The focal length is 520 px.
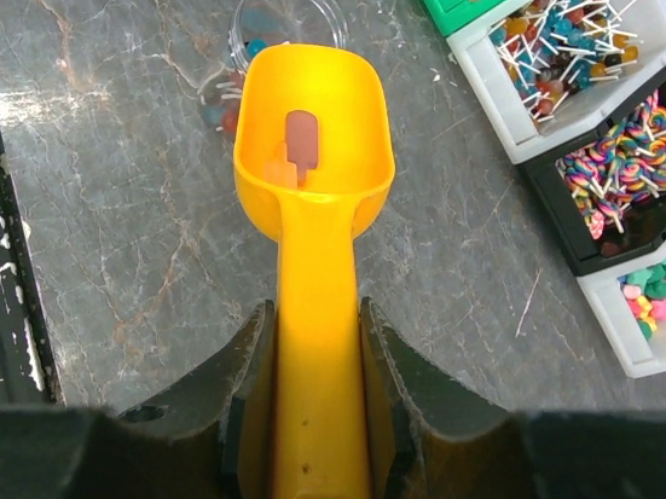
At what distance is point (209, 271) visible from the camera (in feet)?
1.209

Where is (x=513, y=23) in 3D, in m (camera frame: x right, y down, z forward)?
(0.153, -0.192, 0.445)

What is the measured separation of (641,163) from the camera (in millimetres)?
495

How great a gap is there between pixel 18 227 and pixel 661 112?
543 mm

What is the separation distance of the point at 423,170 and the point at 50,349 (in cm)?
30.9

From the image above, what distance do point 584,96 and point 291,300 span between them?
430mm

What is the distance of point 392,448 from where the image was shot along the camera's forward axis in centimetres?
7.5

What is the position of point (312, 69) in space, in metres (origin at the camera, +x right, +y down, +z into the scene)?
(-0.009, -0.078, 0.228)

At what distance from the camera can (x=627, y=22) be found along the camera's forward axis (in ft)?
1.545

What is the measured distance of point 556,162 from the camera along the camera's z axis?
1.445 feet

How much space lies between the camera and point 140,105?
0.352 meters

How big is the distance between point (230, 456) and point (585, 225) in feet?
1.490

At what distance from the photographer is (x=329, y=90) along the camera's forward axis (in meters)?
0.224

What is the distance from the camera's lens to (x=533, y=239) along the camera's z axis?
488mm

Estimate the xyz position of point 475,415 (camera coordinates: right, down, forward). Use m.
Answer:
(0.020, 0.023, 0.074)

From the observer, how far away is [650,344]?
504 mm

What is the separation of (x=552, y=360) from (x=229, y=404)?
481mm

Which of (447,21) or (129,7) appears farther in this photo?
(447,21)

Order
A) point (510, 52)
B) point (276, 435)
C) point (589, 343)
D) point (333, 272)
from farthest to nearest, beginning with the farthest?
point (589, 343)
point (510, 52)
point (333, 272)
point (276, 435)

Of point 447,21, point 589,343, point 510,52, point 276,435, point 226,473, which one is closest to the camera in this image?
point 226,473

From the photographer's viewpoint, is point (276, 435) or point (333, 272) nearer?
point (276, 435)

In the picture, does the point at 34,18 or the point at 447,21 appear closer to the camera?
the point at 34,18

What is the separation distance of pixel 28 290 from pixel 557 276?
1.451 feet
